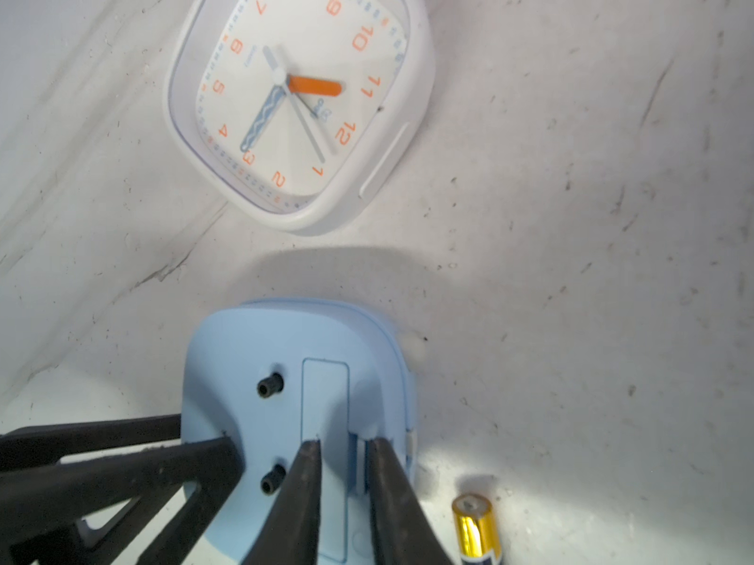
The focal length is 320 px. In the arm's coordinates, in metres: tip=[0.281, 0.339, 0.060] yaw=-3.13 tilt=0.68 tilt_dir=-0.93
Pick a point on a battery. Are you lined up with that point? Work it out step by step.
Battery: at (474, 516)
Spot straight below the gripper: (349, 450)
Error right in the image: about 0.034 m
Error up in the image: about -0.025 m
Image right, in the arm's axes = (cos(yaw), sin(yaw)) = (cos(-3.13), sin(-3.13)) = (-1.000, -0.012)
Image up, in the arm's axes = (-sin(yaw), cos(yaw)) = (0.012, -1.000)
Move = error right * image right + error up * image up = 0.034 * (-1.000, -0.012) + (-0.025) * (0.012, -1.000) = (-0.034, 0.025) m
New position = tip + move = (0.281, 0.339) + (-0.034, 0.025) = (0.247, 0.364) m
Distance to move = sqrt((-0.034)^2 + 0.025^2) = 0.042 m
Lined up (within 0.02 m)? 0.042 >= 0.02, so no
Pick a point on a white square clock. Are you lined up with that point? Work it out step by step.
White square clock: at (298, 87)
Spot straight below the gripper: (349, 450)
Error right in the image: about -0.022 m
Error up in the image: about 0.118 m
Image right, in the arm's axes = (cos(yaw), sin(yaw)) = (cos(-3.13), sin(-3.13)) = (-1.000, -0.012)
Image up, in the arm's axes = (-sin(yaw), cos(yaw)) = (0.012, -1.000)
Move = error right * image right + error up * image up = -0.022 * (-1.000, -0.012) + 0.118 * (0.012, -1.000) = (0.023, -0.118) m
New position = tip + move = (0.281, 0.339) + (0.023, -0.118) = (0.304, 0.221) m
Distance to move = sqrt(0.023^2 + (-0.118)^2) = 0.120 m
Lined up (within 0.02 m)? 0.120 >= 0.02, so no
